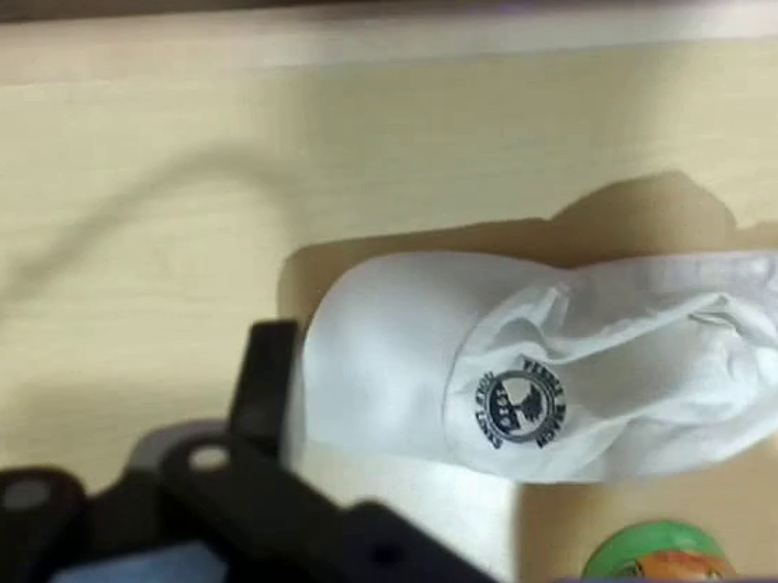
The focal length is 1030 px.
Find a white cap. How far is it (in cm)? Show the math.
Pixel: (516, 368)
Opposite edges: (578, 268), (579, 479)
Size in the image = √((579 − 578)² + (479 − 268)²) = 211 px
Physical size ≈ 11.0 cm
Depth = focal length × physical size / size in the image = 1030 × 11.0 / 211 = 53.7 cm
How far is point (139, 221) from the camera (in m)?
0.527
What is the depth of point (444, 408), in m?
0.511
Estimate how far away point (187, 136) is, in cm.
51.4
